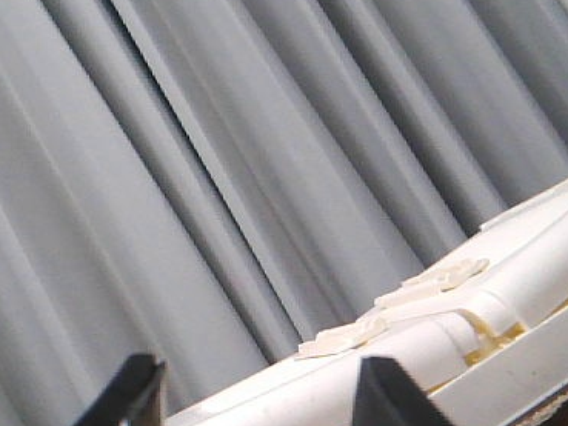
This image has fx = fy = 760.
point [296, 322] depth: 850 millimeters
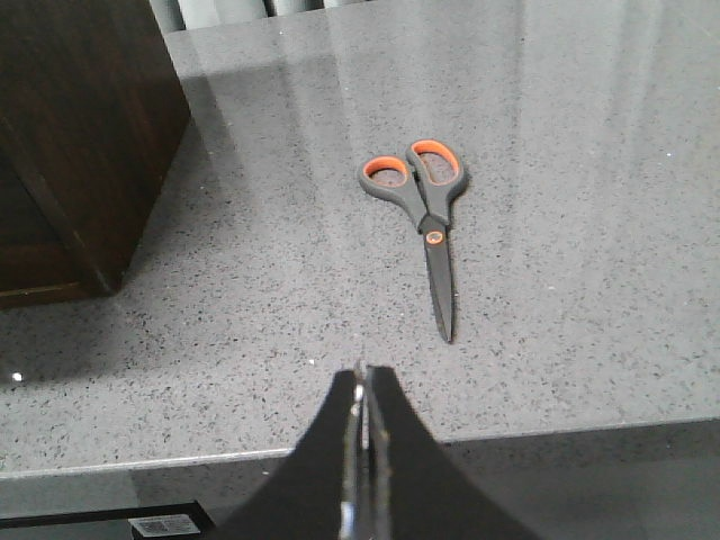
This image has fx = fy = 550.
point [385, 214] depth: 397 millimeters
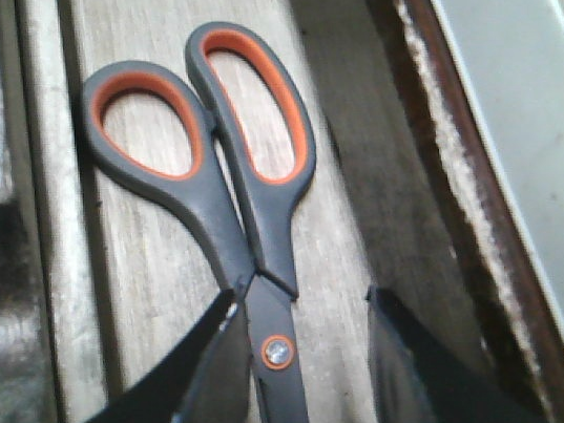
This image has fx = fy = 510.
point [210, 197] depth: 167 millimeters
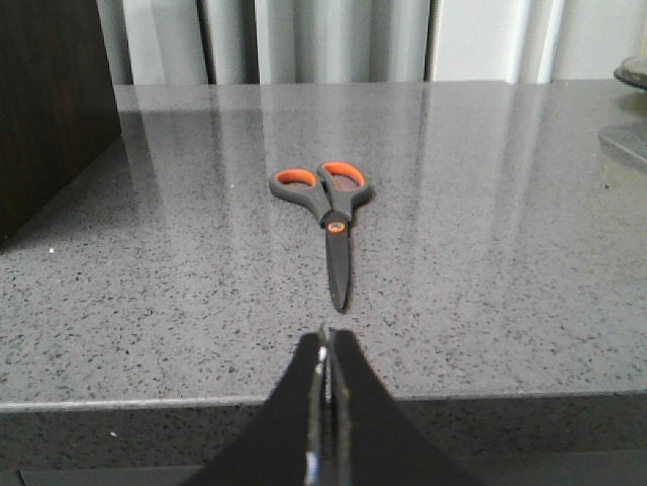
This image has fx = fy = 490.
point [604, 320] depth: 252 millimeters
